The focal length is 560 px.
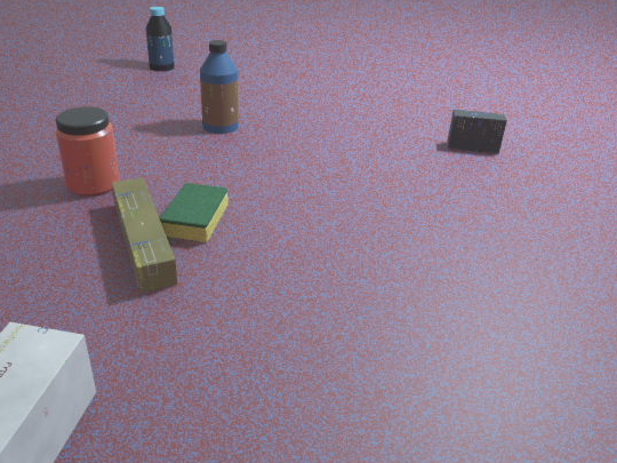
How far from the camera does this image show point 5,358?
45.0 cm

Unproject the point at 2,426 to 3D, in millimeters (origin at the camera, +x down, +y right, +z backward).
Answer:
(137, -215, -400)

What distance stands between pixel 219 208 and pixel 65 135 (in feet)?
0.754

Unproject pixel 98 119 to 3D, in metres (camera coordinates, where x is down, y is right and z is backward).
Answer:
(-0.153, -0.285, -0.748)

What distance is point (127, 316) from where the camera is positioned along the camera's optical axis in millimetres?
599

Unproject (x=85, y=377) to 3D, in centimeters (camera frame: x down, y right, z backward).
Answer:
(12.5, -19.3, -49.0)

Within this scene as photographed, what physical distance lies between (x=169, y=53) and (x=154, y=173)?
49.3 cm

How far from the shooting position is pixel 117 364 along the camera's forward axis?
0.546 meters

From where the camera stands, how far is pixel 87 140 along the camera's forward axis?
2.427 ft

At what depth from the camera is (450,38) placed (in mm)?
1583

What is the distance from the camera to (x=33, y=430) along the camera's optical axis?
422 mm

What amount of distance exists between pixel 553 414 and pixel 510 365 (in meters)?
0.060

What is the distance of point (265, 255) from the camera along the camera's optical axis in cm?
69.9

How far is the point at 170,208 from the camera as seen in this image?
0.724m

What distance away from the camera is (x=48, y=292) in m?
0.623
